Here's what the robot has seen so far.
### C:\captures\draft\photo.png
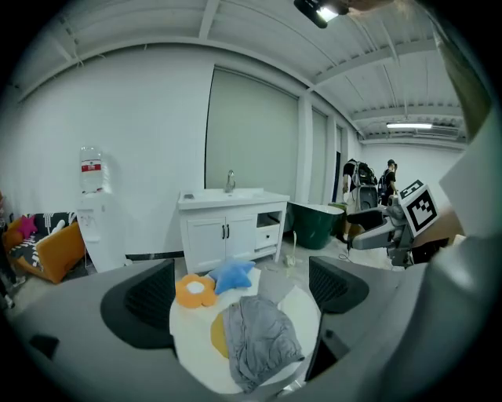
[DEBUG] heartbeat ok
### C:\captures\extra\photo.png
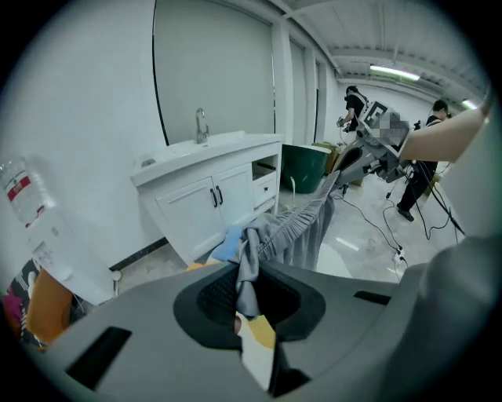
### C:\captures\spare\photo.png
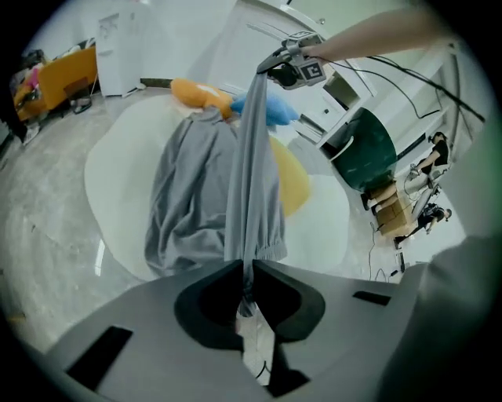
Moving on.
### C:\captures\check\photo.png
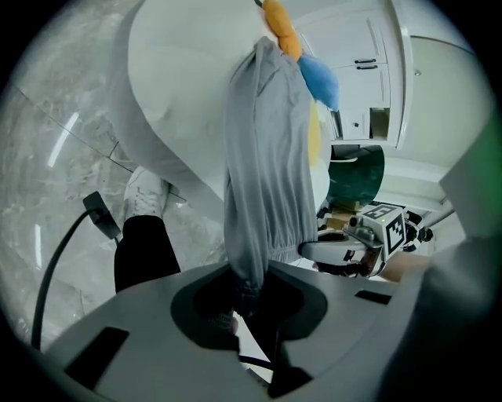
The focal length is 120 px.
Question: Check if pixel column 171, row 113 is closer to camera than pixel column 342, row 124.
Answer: yes

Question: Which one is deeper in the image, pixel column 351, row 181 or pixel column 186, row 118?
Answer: pixel column 351, row 181

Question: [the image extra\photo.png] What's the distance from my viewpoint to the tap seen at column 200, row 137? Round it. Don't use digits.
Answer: three feet

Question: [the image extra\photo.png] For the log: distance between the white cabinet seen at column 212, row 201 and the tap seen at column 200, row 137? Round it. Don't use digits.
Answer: two feet

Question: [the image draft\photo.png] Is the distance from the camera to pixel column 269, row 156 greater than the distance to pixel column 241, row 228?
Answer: yes

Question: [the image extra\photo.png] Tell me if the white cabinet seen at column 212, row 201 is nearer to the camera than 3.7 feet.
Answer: yes

